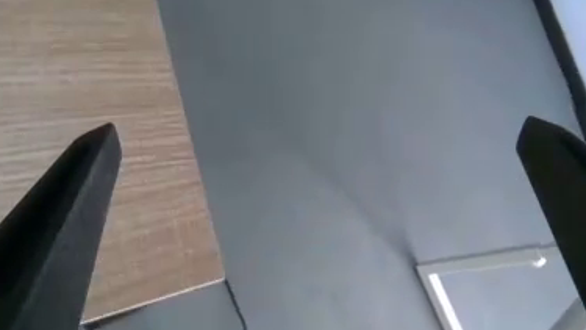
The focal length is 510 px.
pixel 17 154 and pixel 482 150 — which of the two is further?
pixel 482 150

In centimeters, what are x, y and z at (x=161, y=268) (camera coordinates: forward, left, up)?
(26.7, 6.9, -5.4)

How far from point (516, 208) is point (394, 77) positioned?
61.2 centimetres

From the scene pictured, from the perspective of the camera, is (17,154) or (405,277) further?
(405,277)

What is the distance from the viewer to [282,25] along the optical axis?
1.338 m

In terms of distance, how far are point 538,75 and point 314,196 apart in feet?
4.033

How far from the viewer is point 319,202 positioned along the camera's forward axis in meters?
1.256

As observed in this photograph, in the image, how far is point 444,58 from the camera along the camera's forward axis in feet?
5.537

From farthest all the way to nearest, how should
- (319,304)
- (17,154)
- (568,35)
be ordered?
(568,35)
(319,304)
(17,154)

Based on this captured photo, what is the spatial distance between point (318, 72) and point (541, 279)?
1012mm

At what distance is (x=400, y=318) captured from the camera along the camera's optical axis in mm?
1297

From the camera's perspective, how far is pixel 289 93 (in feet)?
4.255

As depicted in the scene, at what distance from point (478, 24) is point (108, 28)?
5.920 feet

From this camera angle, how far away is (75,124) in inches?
10.27

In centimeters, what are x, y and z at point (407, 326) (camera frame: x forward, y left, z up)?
(130.4, -28.9, -40.8)

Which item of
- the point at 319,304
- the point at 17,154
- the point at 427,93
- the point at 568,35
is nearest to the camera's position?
the point at 17,154

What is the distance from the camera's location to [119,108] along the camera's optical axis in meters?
0.277

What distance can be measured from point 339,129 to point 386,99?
8.54 inches

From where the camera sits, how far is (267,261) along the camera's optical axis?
1132mm

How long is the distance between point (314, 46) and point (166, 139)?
3.757 feet

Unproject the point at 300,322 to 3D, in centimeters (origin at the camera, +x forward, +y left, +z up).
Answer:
(113.8, -1.7, -35.1)

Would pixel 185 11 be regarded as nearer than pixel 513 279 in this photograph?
Yes

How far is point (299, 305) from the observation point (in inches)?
45.19
